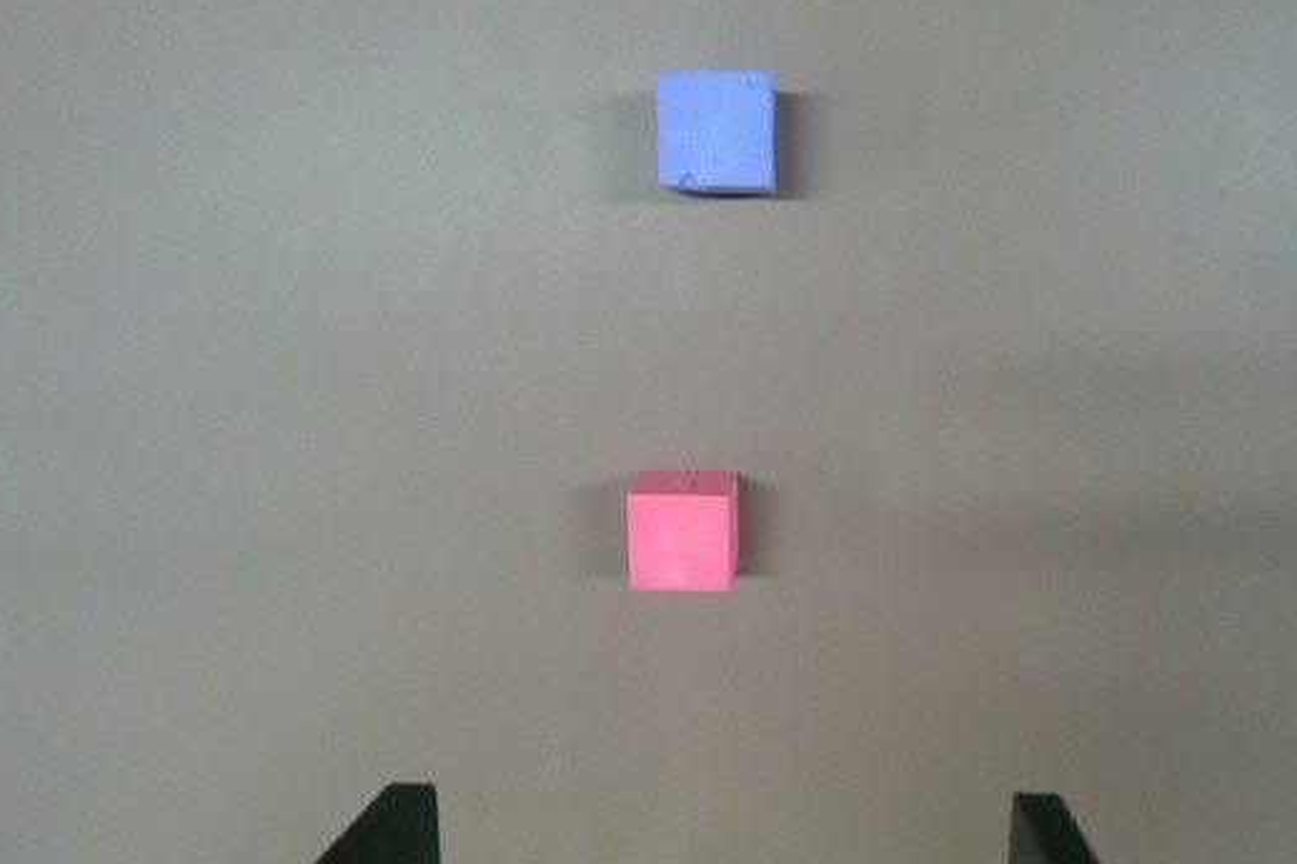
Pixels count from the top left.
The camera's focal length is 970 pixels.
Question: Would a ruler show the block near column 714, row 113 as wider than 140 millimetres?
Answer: Nope.

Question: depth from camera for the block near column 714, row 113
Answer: 51.8 centimetres.

